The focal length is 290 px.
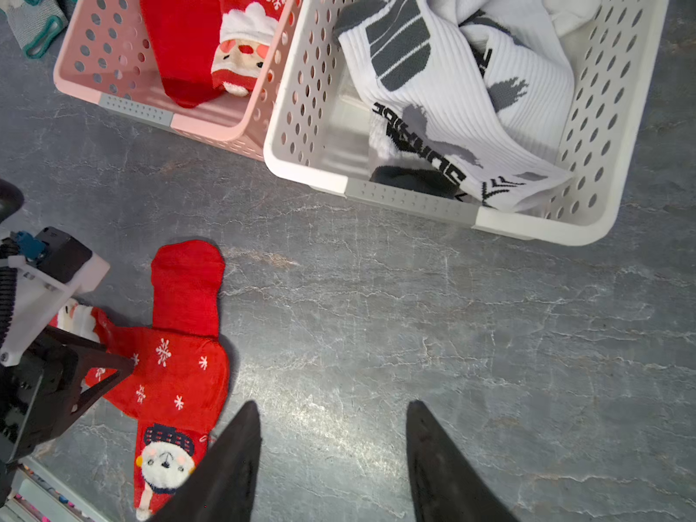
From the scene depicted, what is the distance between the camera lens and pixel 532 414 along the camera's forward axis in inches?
9.33

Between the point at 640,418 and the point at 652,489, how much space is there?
0.044 meters

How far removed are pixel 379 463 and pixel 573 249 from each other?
0.738ft

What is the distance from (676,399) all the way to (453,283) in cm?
16.3

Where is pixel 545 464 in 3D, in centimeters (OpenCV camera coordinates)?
(14.7, 14.3, 23.3)

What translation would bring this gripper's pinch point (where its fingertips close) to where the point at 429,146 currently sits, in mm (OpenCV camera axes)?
(59, -119, 100)

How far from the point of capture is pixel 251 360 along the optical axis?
27.8 centimetres

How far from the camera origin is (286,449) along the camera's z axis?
0.872 ft

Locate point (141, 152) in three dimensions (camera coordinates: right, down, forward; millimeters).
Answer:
(-242, -118, 323)

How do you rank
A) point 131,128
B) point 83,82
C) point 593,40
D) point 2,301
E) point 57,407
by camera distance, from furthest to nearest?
point 131,128 → point 83,82 → point 593,40 → point 57,407 → point 2,301

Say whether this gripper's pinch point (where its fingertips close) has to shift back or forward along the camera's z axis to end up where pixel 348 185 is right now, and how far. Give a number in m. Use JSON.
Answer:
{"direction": "forward", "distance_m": 0.093}

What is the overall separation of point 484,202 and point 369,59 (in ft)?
0.420

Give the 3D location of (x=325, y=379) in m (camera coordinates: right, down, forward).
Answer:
(-0.022, 0.099, 0.265)

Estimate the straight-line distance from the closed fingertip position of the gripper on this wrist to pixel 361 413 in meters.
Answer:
0.179

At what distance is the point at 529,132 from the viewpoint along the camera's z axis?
0.774 feet

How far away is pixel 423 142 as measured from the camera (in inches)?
7.77

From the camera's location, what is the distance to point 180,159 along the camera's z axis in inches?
12.30

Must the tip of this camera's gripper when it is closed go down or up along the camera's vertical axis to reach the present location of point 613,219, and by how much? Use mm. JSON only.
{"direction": "up", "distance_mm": 69}

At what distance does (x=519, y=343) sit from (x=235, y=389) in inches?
9.91

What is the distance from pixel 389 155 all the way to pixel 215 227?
7.44 inches

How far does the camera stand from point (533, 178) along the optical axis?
18.8 cm

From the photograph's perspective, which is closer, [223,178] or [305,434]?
[305,434]

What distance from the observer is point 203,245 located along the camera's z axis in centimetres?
29.3

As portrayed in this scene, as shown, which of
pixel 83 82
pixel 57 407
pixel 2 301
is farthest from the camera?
pixel 83 82

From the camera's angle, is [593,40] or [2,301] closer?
[2,301]

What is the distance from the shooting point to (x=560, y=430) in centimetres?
23.3

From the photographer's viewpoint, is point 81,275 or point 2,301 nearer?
point 2,301
